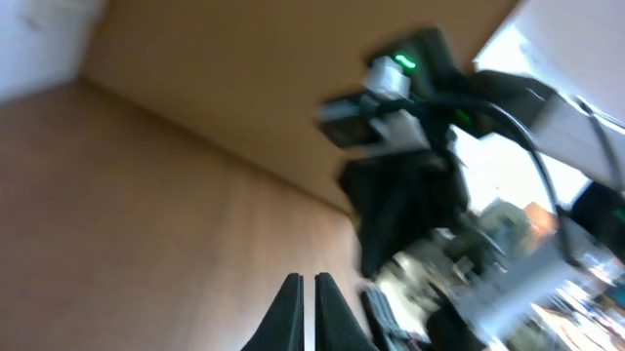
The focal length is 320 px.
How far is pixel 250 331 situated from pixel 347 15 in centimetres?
67.4

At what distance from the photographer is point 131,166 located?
1.857 ft

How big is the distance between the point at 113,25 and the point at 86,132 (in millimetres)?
272

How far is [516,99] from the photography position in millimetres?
274

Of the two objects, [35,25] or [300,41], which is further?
[300,41]

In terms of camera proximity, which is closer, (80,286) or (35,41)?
(80,286)

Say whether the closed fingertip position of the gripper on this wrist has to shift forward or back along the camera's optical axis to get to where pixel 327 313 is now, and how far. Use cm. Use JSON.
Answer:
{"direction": "back", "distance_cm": 2.7}

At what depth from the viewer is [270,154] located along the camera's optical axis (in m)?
0.87

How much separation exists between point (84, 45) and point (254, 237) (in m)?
0.57

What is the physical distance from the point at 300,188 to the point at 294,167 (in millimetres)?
64

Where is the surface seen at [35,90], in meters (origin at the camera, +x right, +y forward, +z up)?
(-0.521, 0.589, 0.162)

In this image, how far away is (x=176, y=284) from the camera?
42.4 cm

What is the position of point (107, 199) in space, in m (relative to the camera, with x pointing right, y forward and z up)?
(-0.310, 0.475, -0.035)

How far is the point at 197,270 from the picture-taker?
18.25 inches

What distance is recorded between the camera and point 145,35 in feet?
2.29

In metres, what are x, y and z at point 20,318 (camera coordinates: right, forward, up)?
(-0.278, 0.299, -0.135)

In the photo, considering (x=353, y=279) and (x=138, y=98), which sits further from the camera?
(x=138, y=98)

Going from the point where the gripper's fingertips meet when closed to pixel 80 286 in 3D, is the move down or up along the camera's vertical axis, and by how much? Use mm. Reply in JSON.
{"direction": "down", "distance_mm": 90}

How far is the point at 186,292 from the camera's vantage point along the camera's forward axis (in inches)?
16.66

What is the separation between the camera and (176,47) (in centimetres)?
71.9

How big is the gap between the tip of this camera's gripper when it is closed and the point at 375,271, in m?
0.12

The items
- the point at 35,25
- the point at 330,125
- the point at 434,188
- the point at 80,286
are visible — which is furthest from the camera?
the point at 35,25

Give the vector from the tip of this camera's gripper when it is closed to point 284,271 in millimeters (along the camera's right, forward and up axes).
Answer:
(-51, 478, -139)

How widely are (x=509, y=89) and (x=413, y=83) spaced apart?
0.278 feet

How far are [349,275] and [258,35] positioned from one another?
0.58 m

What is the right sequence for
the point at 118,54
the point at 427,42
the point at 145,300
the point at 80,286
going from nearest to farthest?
the point at 427,42
the point at 80,286
the point at 145,300
the point at 118,54

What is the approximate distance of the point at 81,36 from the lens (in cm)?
66.0
